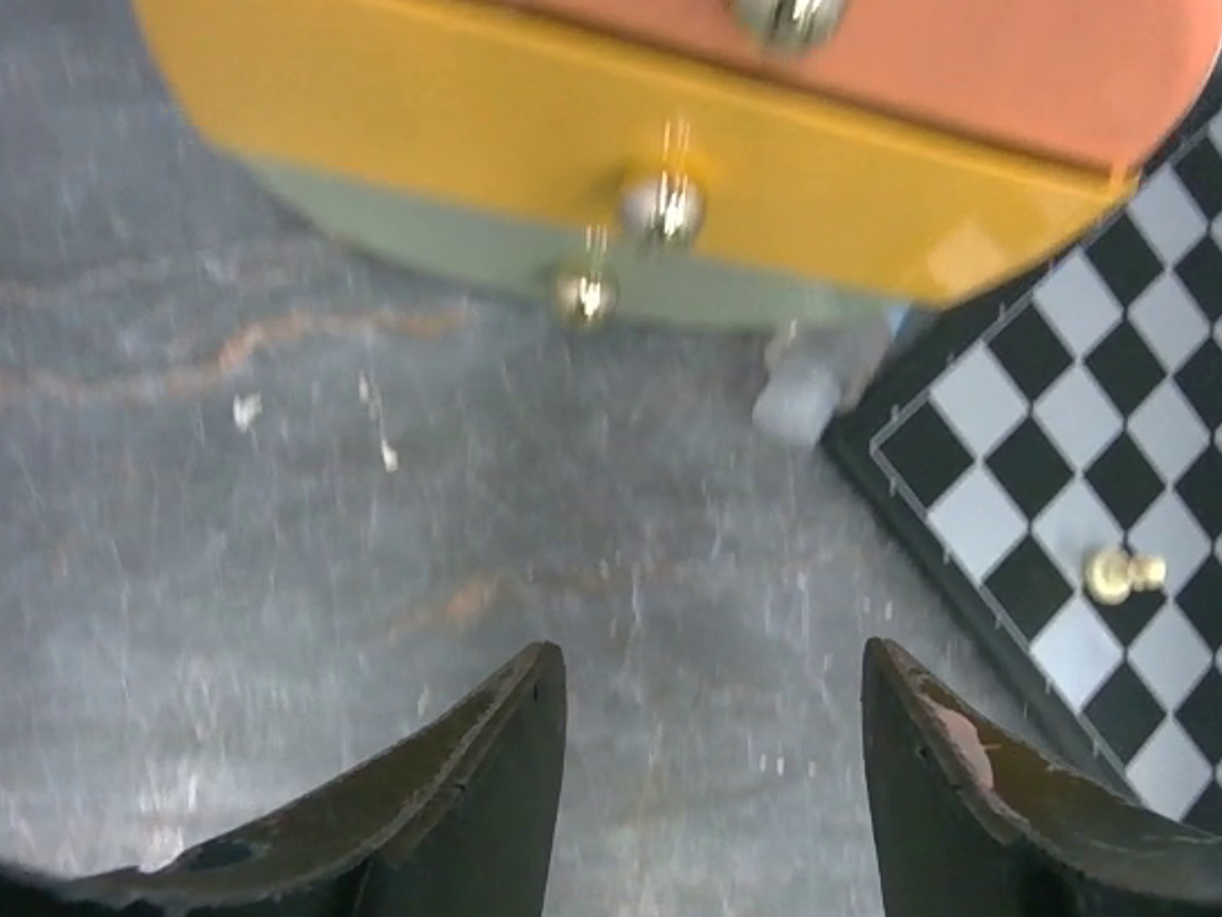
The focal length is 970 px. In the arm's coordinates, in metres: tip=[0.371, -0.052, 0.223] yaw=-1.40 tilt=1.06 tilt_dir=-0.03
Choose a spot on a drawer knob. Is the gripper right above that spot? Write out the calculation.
Drawer knob: at (663, 203)
Spot straight below the gripper: (515, 676)
Gap right in the picture ~ 0.012 m
Gap up in the picture ~ 0.109 m
Picture right, in the arm's axes = (cos(yaw), sin(yaw)) = (cos(-1.40), sin(-1.40)) = (0.170, -0.985)
Picture up, in the arm's axes = (-sin(yaw), cos(yaw)) = (0.985, 0.170)
Move = gap right * picture right + gap up * picture up = 0.012 * (0.170, -0.985) + 0.109 * (0.985, 0.170) = (0.109, 0.007) m
Target = tip + move = (0.371, -0.052) + (0.109, 0.007) = (0.480, -0.045) m
Distance to move = sqrt(0.109**2 + 0.007**2) = 0.109 m
Lined up (within 0.02 m)? 0.109 >= 0.02, so no
